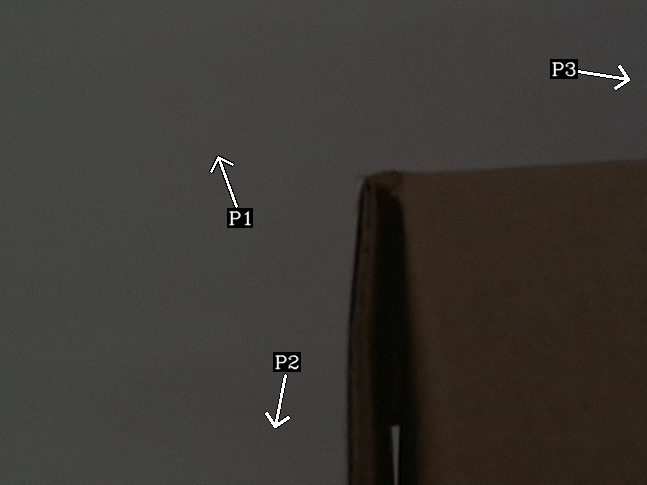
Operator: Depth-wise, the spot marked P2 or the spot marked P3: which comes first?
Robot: spot marked P2
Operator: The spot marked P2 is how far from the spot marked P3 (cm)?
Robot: 27.2
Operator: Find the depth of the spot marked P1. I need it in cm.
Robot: 40.5
